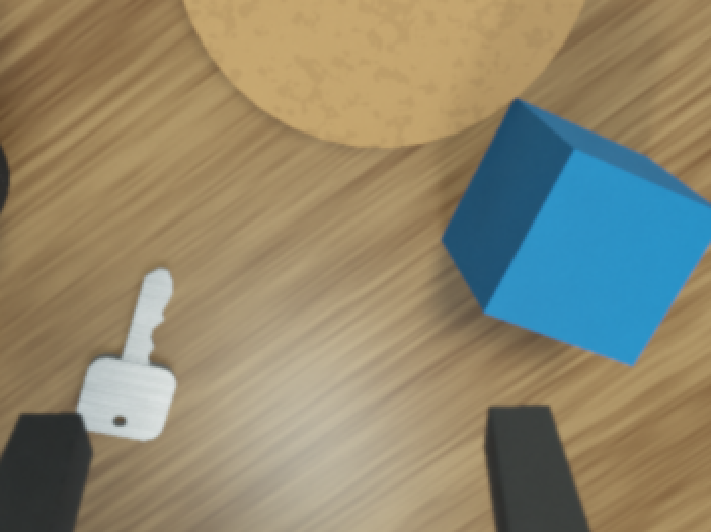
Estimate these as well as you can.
Depth estimate for the spot at pixel <679, 452>, please.
a. 0.16 m b. 0.31 m
b.
Depth estimate for the spot at pixel <1, 183>, please.
a. 0.41 m b. 0.23 m
b.
Depth estimate for the block at <576, 233>, please.
a. 0.22 m b. 0.07 m c. 0.13 m
a.
Depth estimate for the spot at pixel <495, 304>, please.
a. 0.11 m b. 0.22 m c. 0.05 m
b.
Depth estimate for the spot at pixel <223, 435>, please.
a. 0.12 m b. 0.28 m c. 0.18 m
b.
